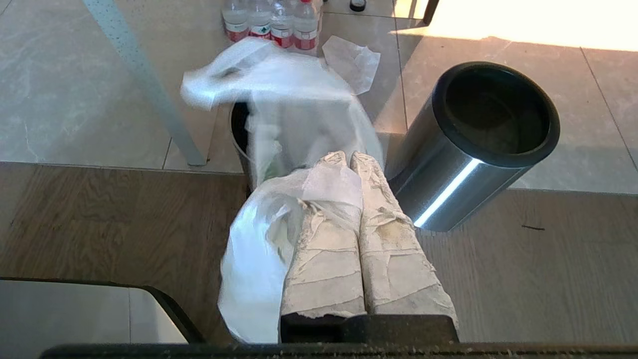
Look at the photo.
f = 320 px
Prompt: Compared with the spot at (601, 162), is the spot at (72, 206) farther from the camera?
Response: No.

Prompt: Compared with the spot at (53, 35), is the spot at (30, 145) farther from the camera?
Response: No.

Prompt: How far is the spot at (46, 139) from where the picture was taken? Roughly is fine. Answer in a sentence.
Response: Relative to the camera, the spot at (46, 139) sits at a depth of 80 centimetres.

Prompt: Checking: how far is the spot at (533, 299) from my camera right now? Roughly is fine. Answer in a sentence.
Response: The spot at (533, 299) appears at a camera distance of 71 centimetres.

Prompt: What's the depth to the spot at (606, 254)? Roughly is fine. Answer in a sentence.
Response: The camera is separated from the spot at (606, 254) by 77 centimetres.

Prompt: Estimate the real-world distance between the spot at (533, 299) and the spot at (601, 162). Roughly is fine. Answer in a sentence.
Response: From the spot at (533, 299) to the spot at (601, 162) it is 47 centimetres.

